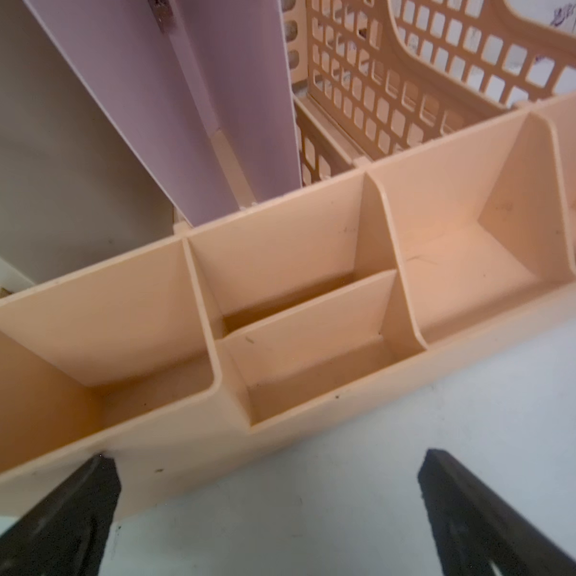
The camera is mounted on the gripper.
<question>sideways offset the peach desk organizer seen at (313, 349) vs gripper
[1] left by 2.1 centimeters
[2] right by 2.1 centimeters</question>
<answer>2</answer>
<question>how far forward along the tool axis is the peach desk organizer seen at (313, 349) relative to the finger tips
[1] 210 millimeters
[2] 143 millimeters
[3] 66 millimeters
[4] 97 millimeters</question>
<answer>3</answer>
